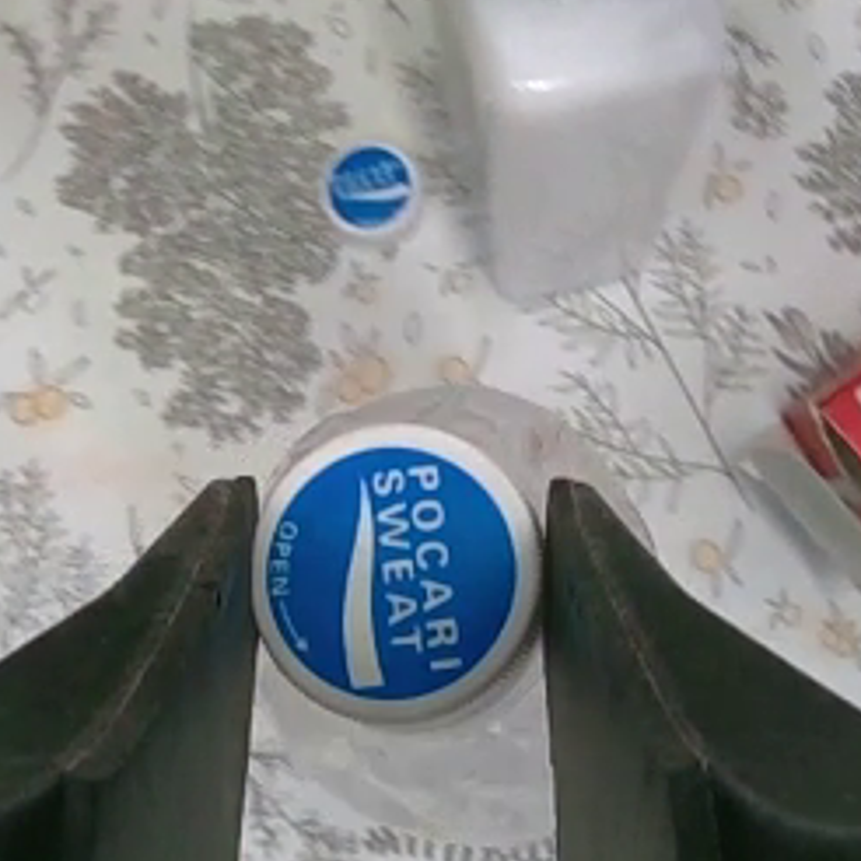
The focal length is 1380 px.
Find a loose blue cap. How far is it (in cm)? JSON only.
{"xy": [369, 187], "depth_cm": 39.7}
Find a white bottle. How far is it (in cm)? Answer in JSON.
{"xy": [561, 12], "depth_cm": 24.5}
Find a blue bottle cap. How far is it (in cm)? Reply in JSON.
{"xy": [397, 600], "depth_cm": 13.2}
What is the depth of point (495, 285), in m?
0.393
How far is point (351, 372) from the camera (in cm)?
40.3
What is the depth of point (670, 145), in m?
0.284
